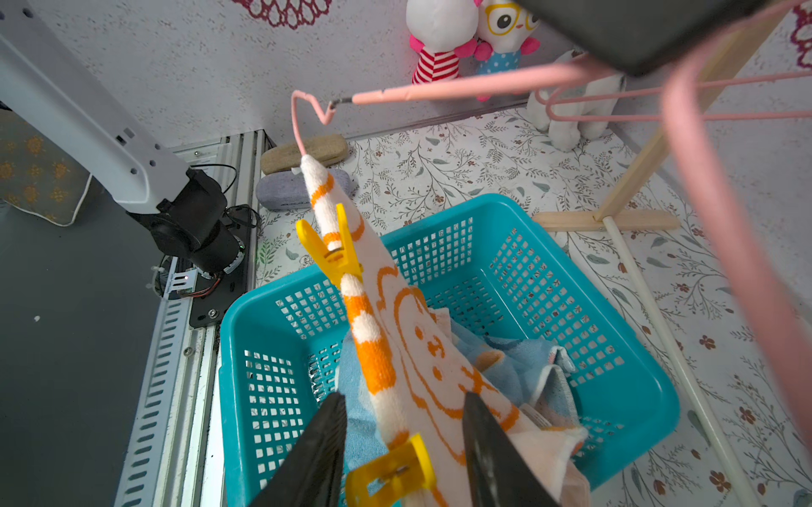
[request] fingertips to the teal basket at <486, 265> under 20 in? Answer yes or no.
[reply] yes
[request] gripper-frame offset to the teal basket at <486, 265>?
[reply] 4.6 in right, 4.5 in down, 11.5 in forward
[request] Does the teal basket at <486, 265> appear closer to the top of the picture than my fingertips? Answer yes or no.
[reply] yes
